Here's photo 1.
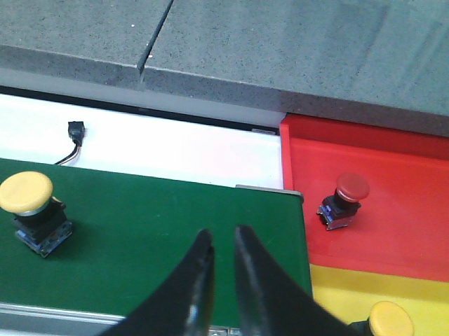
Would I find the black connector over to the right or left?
Left.
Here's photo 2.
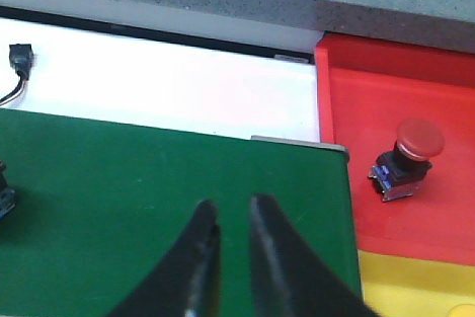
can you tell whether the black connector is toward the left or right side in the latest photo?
Left.
